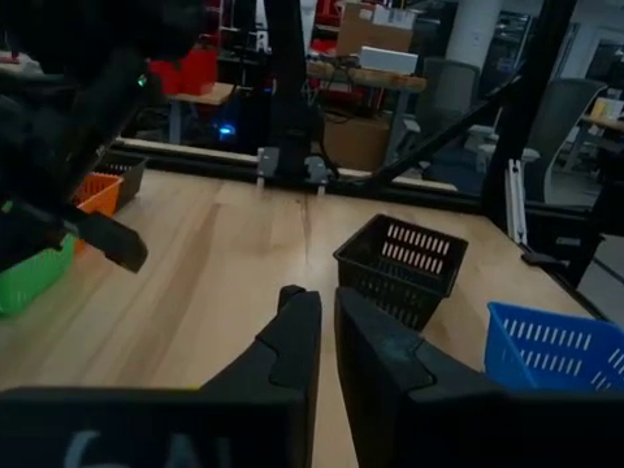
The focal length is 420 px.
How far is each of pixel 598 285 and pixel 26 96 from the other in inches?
130.90

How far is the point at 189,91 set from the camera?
2251 mm

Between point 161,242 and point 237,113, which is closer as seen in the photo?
point 161,242

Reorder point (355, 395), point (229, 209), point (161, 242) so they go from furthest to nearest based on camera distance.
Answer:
1. point (229, 209)
2. point (161, 242)
3. point (355, 395)

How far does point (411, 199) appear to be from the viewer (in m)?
0.785

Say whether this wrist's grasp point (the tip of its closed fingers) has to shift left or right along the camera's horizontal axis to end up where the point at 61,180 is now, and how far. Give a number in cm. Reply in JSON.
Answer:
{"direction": "left", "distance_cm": 16.7}

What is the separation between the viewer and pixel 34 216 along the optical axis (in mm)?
261

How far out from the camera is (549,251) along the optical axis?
32.27 inches

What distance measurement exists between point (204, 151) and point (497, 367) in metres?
0.686

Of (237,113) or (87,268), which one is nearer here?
(87,268)

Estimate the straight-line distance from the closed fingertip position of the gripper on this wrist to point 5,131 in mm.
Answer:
225

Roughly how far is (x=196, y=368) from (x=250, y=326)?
0.233 ft

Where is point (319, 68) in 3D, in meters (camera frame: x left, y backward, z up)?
(-0.037, -2.382, 0.935)

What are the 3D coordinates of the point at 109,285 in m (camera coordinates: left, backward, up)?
(0.200, -0.406, -0.051)

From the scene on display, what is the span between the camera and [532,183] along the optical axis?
2.038 m

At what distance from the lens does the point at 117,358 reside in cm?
32.0

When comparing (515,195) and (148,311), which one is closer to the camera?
(148,311)

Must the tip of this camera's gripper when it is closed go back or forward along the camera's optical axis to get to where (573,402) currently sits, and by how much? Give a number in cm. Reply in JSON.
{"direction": "back", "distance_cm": 7.4}

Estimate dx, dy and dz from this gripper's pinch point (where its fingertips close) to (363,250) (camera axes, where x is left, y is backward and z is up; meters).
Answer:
(-0.054, -0.393, 0.001)

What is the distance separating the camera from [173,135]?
2.637m

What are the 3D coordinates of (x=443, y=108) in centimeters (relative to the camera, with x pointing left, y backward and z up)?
(-97.0, -314.9, 92.6)

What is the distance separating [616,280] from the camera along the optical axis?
9.610 feet

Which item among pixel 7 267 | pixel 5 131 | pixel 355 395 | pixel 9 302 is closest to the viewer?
pixel 355 395

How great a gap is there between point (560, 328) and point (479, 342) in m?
0.078

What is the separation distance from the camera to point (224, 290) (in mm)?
433

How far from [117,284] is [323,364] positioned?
0.219 metres

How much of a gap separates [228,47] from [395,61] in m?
1.401
